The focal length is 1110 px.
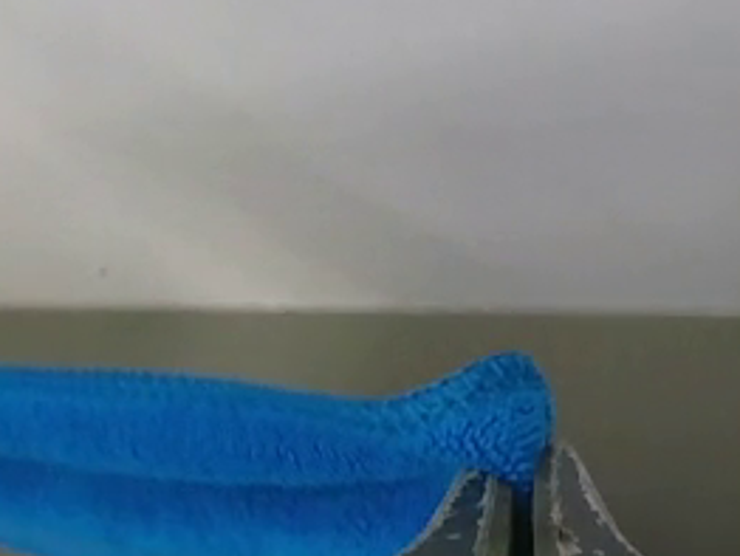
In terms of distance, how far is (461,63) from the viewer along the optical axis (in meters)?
0.365

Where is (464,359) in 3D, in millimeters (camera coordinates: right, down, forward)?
(45, 38, 513)

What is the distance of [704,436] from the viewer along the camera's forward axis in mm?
427

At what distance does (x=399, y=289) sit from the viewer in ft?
1.723

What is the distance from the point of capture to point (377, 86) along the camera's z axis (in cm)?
39.1

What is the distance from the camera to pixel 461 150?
0.409 meters

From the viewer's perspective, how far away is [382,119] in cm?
40.8

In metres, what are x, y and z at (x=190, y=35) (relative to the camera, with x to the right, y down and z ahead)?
(-0.060, -0.084, 0.401)

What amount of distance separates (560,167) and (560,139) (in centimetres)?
1.8

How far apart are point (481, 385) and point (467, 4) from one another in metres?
0.219

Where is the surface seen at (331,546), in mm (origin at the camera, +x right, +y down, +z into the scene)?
(-5, 41, 169)

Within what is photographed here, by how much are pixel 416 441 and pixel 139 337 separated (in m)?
0.505

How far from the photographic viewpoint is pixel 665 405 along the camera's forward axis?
0.443 m

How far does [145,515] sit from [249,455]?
29mm

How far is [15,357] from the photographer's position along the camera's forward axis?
0.690 metres

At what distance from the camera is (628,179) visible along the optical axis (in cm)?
38.9

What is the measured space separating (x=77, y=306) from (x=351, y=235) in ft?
0.807
